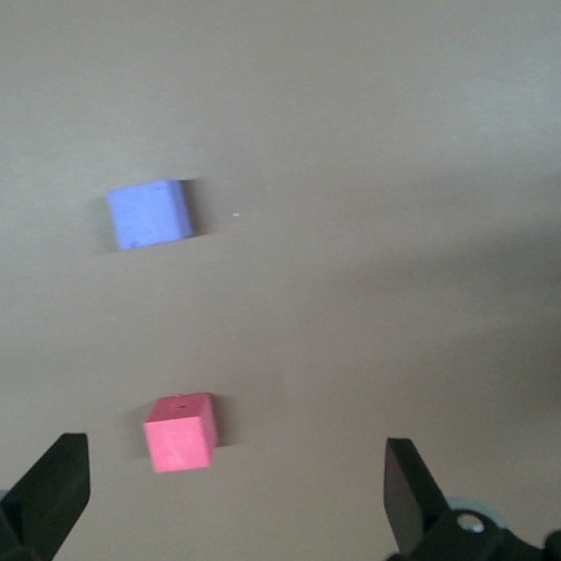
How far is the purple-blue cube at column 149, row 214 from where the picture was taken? 48.3 cm
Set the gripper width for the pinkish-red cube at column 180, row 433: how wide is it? 8.1 cm
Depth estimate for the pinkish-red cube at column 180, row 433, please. 52.8 cm
